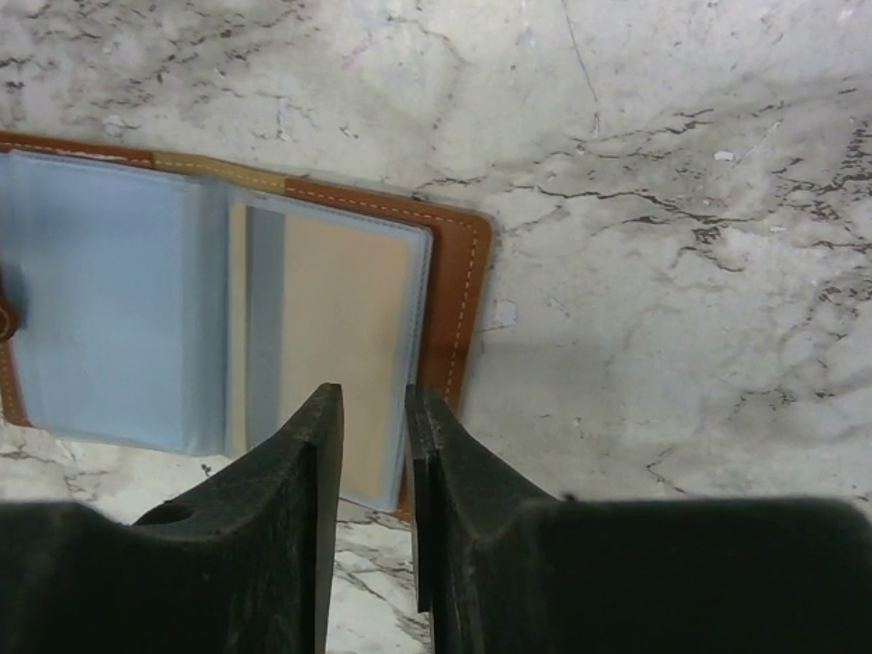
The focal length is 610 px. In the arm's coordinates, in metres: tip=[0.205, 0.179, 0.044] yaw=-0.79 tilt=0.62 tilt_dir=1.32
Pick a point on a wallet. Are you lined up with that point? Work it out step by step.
Wallet: at (178, 286)
Going straight down, the gripper lands at: (406, 361)
Error right in the image ~ -0.070 m
Error up in the image ~ 0.017 m
Image right, in the arm's axes = (cos(yaw), sin(yaw)) = (cos(-0.79), sin(-0.79)) = (0.704, -0.710)
Image up, in the arm's axes = (-sin(yaw), cos(yaw)) = (0.710, 0.704)
Move = error right * image right + error up * image up = -0.070 * (0.704, -0.710) + 0.017 * (0.710, 0.704) = (-0.037, 0.062) m
Target = tip + move = (0.205, 0.179) + (-0.037, 0.062) = (0.168, 0.241) m
Distance to move = sqrt((-0.037)**2 + 0.062**2) = 0.072 m
Lined up (within 0.02 m)? 0.072 >= 0.02, so no
